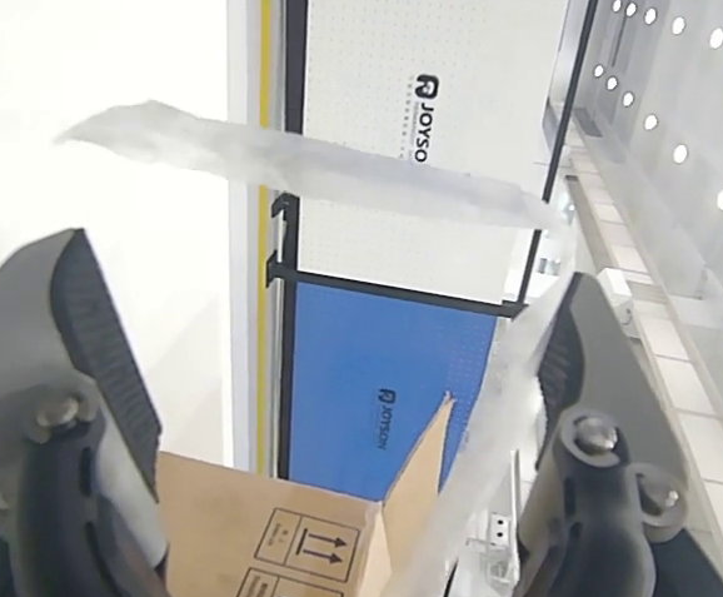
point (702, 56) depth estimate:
569 centimeters
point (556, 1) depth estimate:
201 centimeters
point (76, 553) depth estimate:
7 centimeters
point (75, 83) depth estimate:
25 centimeters
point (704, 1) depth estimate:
564 centimeters
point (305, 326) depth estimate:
289 centimeters
